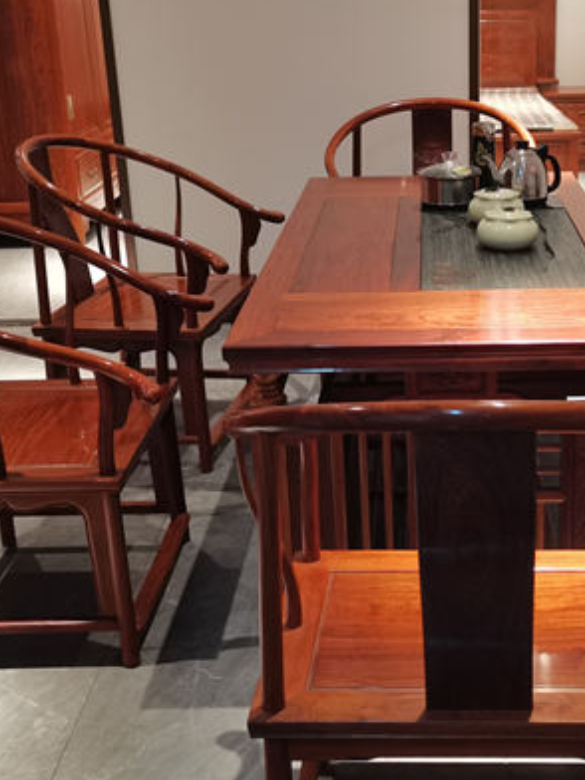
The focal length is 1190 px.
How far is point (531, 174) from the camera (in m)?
2.917
